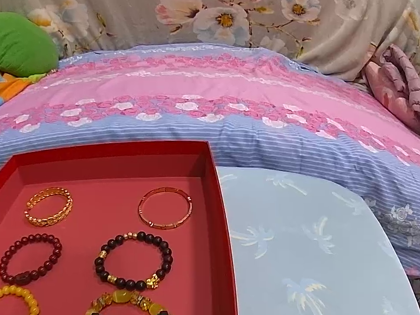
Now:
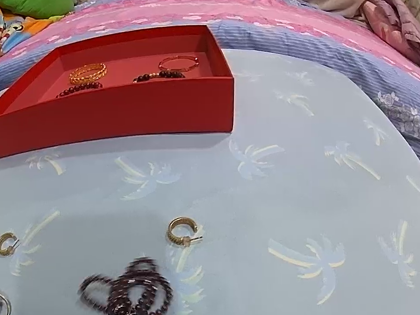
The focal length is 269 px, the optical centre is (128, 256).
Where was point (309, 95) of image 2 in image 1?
[328, 278]
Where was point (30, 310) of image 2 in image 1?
out of view
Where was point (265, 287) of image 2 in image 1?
out of view
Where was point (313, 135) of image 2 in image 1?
out of view
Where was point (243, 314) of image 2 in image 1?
out of view
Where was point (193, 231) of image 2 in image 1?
out of view
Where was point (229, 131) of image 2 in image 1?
out of view
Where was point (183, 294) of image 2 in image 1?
out of view
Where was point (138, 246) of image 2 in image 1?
out of view
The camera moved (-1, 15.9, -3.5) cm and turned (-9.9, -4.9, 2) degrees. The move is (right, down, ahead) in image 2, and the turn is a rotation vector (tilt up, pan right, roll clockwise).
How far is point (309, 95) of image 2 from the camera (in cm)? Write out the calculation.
In image 1: (328, 278)
Lens distortion: too large to triangulate
Estimated depth ~ 20.5 cm
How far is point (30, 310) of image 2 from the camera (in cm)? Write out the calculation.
In image 1: out of view, so can't triangulate
Estimated depth ~ 15.1 cm
